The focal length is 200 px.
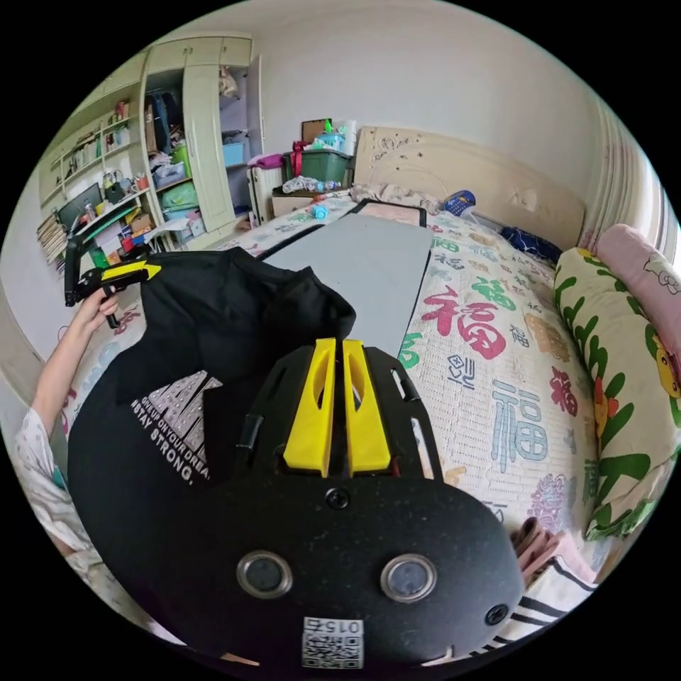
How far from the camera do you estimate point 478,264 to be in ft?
1.86

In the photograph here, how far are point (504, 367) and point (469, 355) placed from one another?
0.260 feet

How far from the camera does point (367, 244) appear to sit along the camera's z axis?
59.0 cm

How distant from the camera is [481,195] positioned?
37.68 inches

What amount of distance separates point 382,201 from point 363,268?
912mm

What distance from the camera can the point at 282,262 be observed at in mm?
504

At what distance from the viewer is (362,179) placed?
1.26 metres

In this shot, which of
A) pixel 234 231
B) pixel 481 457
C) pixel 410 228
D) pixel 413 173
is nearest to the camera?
pixel 481 457

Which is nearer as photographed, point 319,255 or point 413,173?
point 319,255

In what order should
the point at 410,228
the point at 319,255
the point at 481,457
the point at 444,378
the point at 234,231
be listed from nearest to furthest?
the point at 481,457 < the point at 444,378 < the point at 319,255 < the point at 410,228 < the point at 234,231

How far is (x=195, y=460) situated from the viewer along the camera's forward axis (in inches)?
7.18

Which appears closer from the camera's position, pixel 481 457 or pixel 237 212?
pixel 481 457

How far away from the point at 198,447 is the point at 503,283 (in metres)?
0.82

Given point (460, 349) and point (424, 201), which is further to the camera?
point (424, 201)

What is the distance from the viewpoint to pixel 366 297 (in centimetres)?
40.1

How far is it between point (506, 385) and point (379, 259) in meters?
0.43

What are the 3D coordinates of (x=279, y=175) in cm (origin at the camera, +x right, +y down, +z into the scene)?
(-55.3, -151.0, 135.0)

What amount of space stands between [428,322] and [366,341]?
13.4 centimetres

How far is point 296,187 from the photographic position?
46.00 inches

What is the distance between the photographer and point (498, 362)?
0.30 metres

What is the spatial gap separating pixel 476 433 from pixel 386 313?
25.4 cm

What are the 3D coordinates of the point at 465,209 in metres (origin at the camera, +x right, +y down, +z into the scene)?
(0.839, -0.929, 1.025)

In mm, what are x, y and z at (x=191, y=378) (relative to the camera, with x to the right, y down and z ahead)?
(-229, 47, 254)
